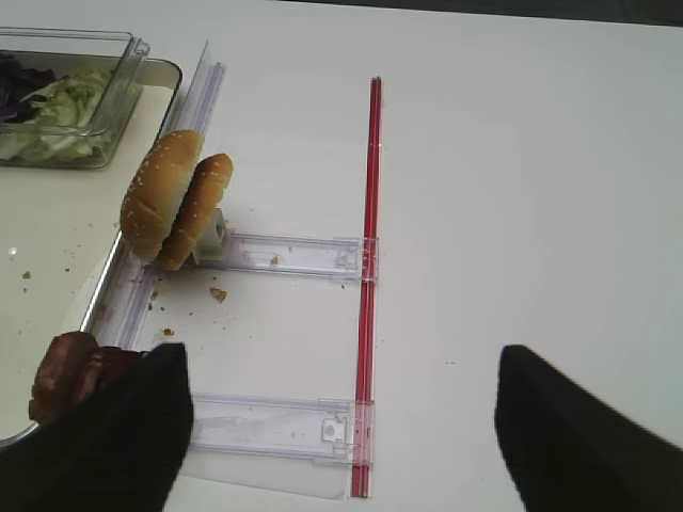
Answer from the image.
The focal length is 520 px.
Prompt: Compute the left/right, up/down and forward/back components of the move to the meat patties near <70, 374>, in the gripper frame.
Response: left 5.5 in, then down 3.6 in, then forward 5.1 in

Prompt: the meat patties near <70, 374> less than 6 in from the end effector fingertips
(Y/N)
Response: N

